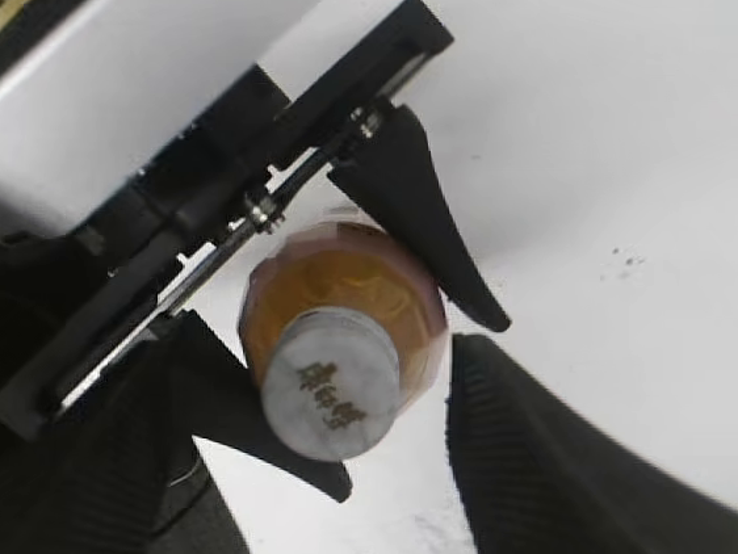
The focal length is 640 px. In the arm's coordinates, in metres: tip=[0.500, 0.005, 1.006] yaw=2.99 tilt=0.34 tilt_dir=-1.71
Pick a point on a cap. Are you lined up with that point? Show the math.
Cap: pixel (331, 398)
Going straight down, the gripper lands at: (313, 364)
Gap right in the picture ≈ 0.004 m
Gap up in the picture ≈ -0.006 m
Picture right, in the arm's axes = (cos(yaw), sin(yaw)) = (cos(2.99), sin(2.99)) = (-0.989, 0.151)
Picture up, in the arm's axes = (-sin(yaw), cos(yaw)) = (-0.151, -0.989)
Move = gap right × picture right + gap up × picture up = 0.004 × (-0.989, 0.151) + (-0.006) × (-0.151, -0.989) = (-0.003, 0.007) m
New position = tip + move = (0.500, 0.005) + (-0.003, 0.007) = (0.497, 0.012) m
Distance to move = √((-0.003)² + 0.007²) = 0.008 m
Lined up (within 0.02 m)? 0.008 < 0.02, so yes
